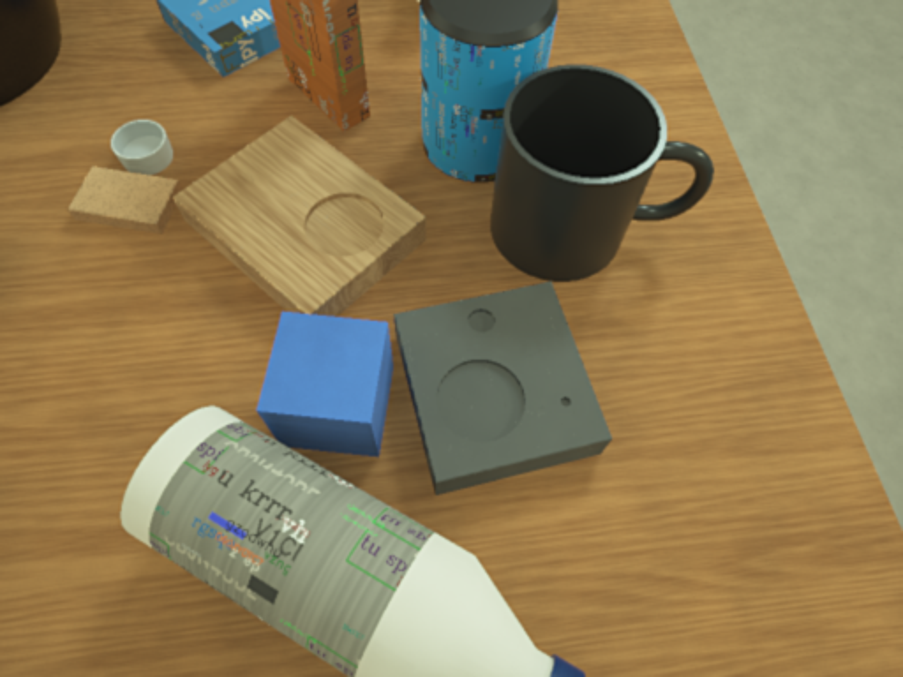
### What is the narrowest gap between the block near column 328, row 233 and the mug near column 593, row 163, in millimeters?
41

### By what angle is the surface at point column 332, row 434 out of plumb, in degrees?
0

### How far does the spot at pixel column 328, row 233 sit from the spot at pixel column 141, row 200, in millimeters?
121

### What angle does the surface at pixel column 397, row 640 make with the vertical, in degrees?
67

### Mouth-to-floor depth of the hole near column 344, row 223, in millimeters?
5

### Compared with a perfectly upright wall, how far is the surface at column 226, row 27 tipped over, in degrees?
90

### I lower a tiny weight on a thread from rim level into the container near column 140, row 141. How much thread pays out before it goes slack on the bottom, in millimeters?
12

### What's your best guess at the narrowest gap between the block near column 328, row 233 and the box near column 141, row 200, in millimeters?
10

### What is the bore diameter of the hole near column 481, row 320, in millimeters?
14

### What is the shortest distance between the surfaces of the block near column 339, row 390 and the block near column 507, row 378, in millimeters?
6

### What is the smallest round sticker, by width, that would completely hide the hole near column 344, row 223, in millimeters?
46

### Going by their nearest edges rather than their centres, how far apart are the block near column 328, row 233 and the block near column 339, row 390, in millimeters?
14

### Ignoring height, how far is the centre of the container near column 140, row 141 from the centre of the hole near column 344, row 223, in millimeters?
153

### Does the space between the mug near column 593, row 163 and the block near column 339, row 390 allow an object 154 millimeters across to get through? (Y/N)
N

